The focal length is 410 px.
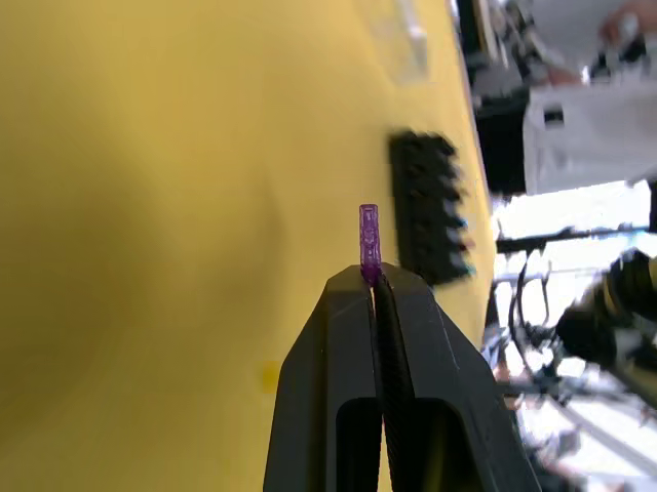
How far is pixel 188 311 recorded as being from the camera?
0.325 ft

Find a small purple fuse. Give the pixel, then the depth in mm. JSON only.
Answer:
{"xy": [370, 238], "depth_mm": 95}

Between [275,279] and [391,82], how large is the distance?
8.29 inches

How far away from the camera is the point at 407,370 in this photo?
0.061 meters

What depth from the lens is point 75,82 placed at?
0.285ft

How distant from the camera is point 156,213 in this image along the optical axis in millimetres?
97

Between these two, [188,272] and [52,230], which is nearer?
[52,230]

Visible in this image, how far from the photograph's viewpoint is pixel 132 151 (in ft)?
0.311

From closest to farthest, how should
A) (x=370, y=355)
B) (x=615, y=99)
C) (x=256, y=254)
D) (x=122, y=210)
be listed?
(x=370, y=355)
(x=122, y=210)
(x=256, y=254)
(x=615, y=99)

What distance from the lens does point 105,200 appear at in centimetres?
8.7

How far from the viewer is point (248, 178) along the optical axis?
12.9 centimetres

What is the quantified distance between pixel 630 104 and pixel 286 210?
1.183 m

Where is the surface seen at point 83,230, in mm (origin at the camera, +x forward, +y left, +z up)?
(82, 50, 3)

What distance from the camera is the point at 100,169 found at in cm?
8.7

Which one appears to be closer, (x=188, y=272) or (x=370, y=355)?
(x=370, y=355)

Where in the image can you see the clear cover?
[401,44]

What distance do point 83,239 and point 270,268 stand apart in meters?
0.058

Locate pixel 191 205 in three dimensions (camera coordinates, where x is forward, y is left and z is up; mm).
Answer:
(106, 36, 10)

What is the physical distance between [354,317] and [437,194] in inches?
7.43
